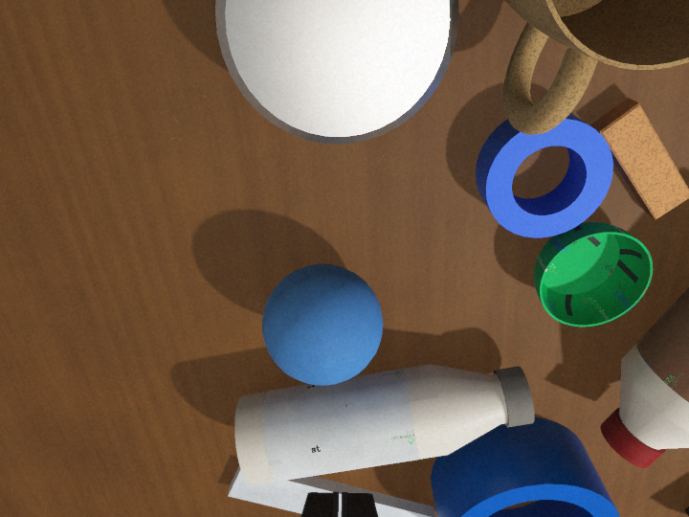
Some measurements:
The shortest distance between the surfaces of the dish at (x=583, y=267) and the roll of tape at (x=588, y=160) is 0.004 m.
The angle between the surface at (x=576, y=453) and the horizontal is 89°.
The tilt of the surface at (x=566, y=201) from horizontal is 89°.
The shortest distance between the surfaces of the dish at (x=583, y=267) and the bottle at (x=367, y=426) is 0.034 m.
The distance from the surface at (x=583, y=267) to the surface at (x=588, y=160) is 0.067 m.
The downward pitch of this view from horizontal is 60°.
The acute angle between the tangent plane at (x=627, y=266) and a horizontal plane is 67°.
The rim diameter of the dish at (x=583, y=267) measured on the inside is 0.050 m.
